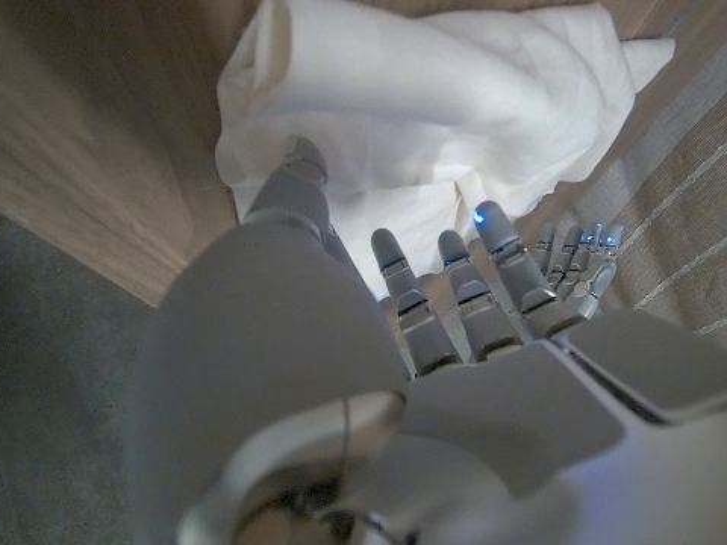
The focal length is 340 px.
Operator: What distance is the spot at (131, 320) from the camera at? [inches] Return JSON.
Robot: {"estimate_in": 35.4}
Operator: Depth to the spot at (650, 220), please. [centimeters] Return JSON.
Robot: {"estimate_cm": 64.4}
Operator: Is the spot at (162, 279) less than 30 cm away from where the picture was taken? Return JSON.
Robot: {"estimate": true}
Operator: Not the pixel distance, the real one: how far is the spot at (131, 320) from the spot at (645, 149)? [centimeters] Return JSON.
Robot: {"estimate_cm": 120.0}
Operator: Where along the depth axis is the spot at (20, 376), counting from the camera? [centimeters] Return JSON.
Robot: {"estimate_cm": 84.6}
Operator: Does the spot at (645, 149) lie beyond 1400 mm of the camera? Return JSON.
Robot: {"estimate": false}
